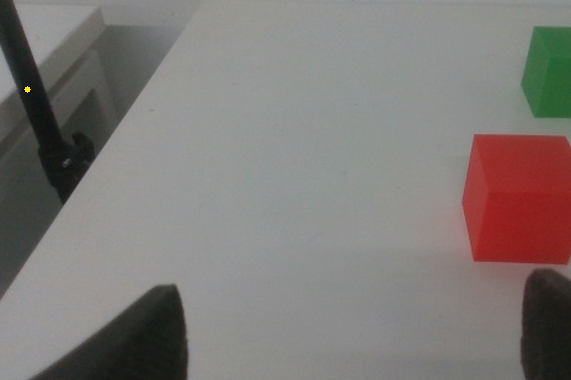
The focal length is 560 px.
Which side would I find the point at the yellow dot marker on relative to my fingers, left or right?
Going by the photo, left.
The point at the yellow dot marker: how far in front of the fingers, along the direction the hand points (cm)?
The point at the yellow dot marker is 33.0 cm ahead.
